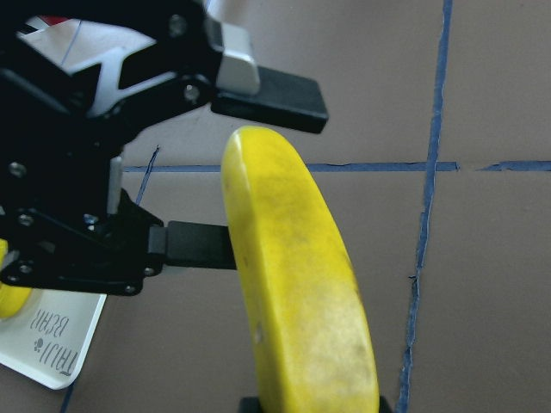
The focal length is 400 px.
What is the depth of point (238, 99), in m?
0.122
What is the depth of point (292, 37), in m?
0.557
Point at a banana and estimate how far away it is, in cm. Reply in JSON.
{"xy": [314, 360], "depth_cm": 11.7}
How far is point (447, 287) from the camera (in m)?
0.343
